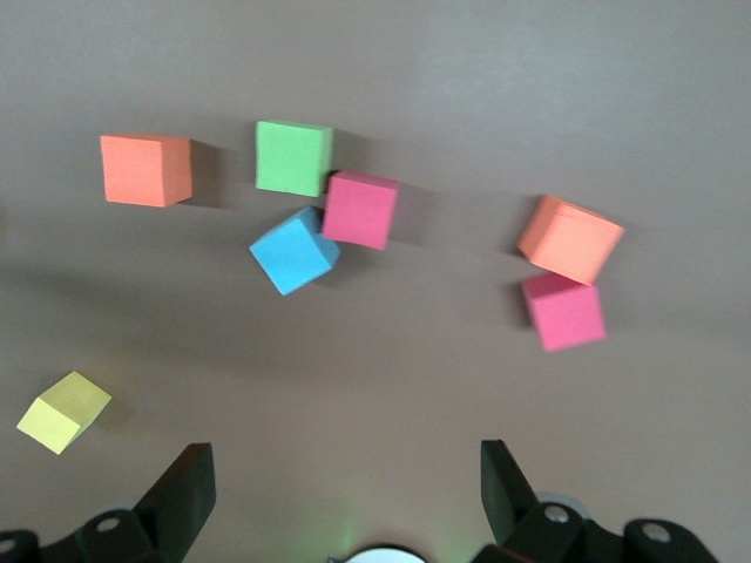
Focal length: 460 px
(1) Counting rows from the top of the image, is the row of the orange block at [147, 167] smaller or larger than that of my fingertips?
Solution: smaller
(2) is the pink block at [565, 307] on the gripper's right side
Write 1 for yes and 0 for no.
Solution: 1
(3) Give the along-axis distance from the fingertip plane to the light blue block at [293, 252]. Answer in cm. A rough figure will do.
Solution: 29 cm
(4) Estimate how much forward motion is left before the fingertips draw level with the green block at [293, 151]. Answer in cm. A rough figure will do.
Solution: 27 cm
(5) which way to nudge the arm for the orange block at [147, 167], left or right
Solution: left
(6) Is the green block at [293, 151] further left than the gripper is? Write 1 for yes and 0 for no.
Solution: 1
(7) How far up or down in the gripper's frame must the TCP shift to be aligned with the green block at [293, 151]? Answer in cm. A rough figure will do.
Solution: up by 15 cm
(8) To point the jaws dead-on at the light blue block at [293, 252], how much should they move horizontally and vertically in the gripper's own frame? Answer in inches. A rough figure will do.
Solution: left by 3 in / up by 2 in
